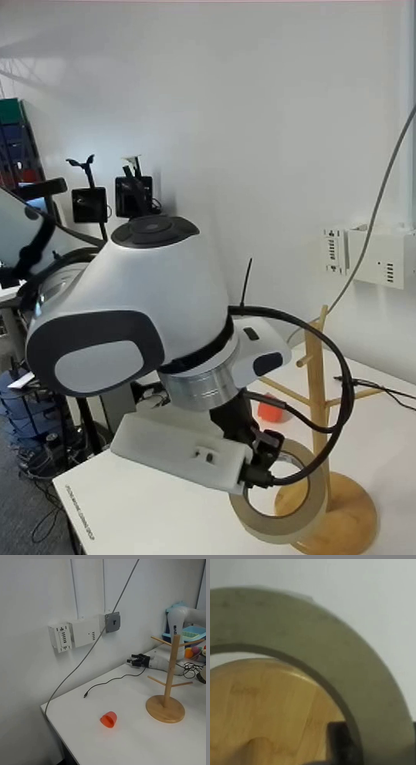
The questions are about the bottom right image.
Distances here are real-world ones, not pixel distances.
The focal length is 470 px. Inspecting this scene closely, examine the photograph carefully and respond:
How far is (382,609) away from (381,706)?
224mm

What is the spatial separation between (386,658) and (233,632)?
25.7 cm

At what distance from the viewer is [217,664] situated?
0.379m

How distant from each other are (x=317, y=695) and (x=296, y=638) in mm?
240

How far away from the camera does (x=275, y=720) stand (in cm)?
38.7

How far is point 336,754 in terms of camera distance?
0.469ft

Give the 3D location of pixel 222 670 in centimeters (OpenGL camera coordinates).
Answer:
(-7.3, -0.7, -37.4)

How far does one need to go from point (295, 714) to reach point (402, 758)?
0.789 feet

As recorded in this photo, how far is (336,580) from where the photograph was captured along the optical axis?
349mm

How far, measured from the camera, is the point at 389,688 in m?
0.145

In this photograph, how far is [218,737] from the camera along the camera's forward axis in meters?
0.395

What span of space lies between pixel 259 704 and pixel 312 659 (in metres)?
0.244

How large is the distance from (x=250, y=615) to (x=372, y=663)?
0.039 m

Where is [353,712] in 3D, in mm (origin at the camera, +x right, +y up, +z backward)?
(13, -16, -146)

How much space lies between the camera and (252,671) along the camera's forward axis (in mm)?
369

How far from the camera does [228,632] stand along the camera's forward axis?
13.9 cm

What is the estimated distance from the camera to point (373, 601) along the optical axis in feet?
1.174

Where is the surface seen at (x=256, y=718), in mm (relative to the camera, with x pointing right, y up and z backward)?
(-47, -47, -386)
